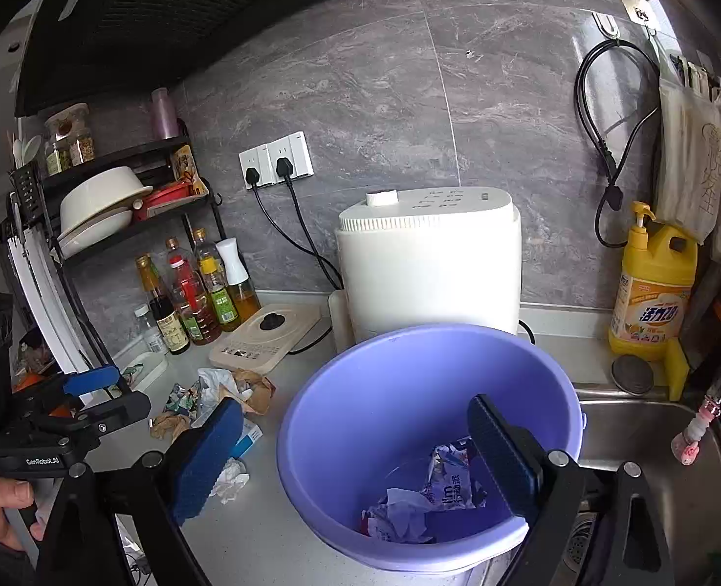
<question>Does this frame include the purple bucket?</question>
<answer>Yep.</answer>
